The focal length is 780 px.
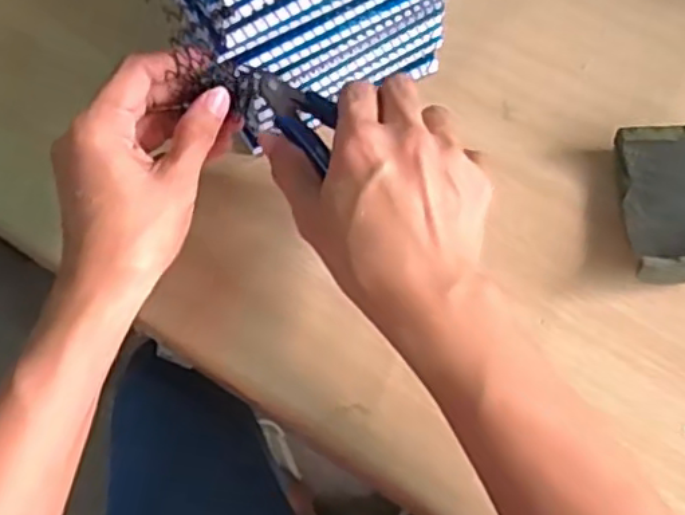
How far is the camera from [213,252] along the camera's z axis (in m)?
0.473

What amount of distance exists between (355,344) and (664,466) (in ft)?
0.565

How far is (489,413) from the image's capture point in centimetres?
31.9

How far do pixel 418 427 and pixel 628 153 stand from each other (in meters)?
0.200

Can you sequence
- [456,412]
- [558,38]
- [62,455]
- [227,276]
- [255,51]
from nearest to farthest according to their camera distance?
[456,412] → [62,455] → [255,51] → [227,276] → [558,38]

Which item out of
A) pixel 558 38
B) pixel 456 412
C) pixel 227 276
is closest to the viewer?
pixel 456 412

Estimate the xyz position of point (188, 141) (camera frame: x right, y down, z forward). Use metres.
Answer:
(-0.077, -0.059, 0.391)

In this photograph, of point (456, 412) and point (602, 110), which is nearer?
point (456, 412)

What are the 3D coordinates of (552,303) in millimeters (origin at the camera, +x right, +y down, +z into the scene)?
(119, 25, 435)

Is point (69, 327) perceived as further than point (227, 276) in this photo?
No

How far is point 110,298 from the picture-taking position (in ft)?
1.195

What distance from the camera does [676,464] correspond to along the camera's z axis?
400 millimetres

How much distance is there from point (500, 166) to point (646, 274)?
11.1 centimetres

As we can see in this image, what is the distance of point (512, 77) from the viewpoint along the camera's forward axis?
50.3 centimetres

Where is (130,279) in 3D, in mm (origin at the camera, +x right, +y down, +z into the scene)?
(-98, 9, 369)

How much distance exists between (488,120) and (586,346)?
15.6cm

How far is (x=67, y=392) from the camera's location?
360 millimetres

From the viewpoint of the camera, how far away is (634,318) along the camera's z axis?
1.411 ft

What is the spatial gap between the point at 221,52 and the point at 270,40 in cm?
2.8

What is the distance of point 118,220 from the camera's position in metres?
0.368

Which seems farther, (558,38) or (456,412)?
(558,38)

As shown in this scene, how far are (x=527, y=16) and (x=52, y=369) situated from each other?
0.377 metres

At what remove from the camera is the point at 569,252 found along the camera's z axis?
44.7 cm
